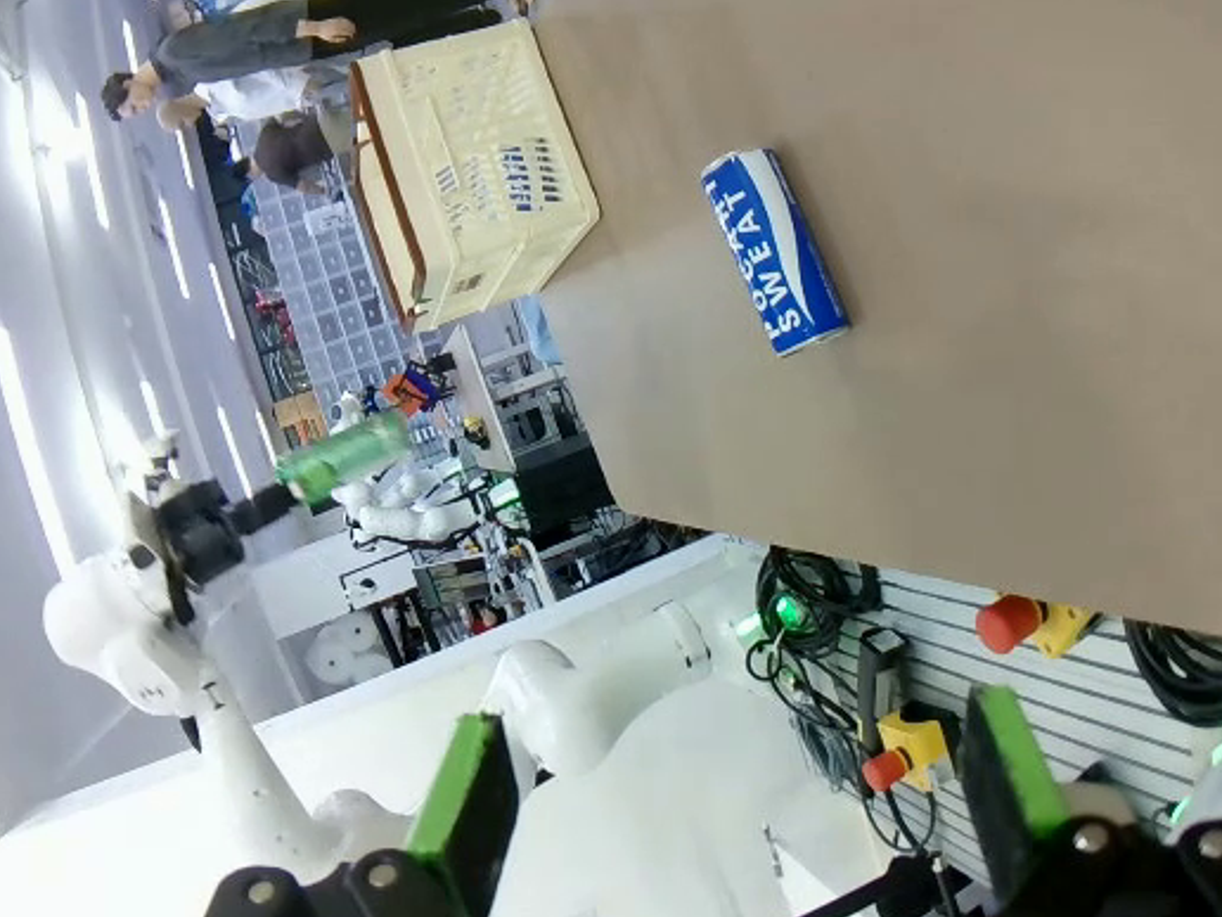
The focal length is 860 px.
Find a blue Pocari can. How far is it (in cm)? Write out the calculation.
Pixel: (763, 223)
Endpoints: (733, 154), (814, 341)
Size in pixels = sqrt((814 - 733)**2 + (341 - 154)**2) = 204 px
Physical size ~ 12.7 cm
Depth = focal length * physical size / size in pixels = 860 * 12.7 / 204 = 53.5 cm
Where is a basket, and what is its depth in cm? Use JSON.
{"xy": [479, 204], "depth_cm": 79.8}
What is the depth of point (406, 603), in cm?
420.5
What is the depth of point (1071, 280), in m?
0.353
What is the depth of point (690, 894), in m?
1.845
